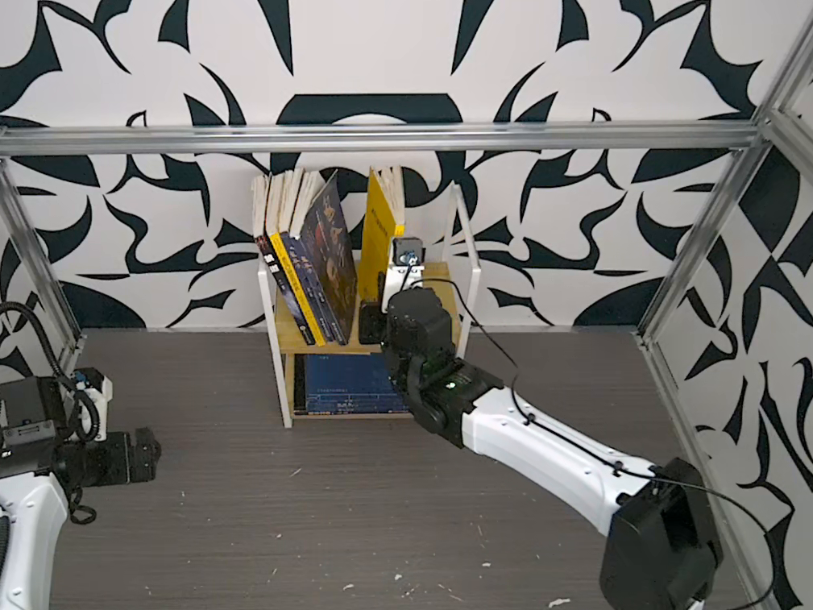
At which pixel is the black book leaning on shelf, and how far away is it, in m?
(279, 273), 0.825 m
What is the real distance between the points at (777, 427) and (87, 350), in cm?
122.2
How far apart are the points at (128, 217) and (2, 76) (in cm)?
27.1
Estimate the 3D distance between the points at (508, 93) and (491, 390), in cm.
54.5
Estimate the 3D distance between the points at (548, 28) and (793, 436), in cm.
69.0
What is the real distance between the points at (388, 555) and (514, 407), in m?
0.413
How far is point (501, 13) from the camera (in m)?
0.831
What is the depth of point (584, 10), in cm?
83.5
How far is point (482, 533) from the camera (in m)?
0.962
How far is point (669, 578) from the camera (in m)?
0.505
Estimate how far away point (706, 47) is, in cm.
87.5
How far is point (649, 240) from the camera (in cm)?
113.8
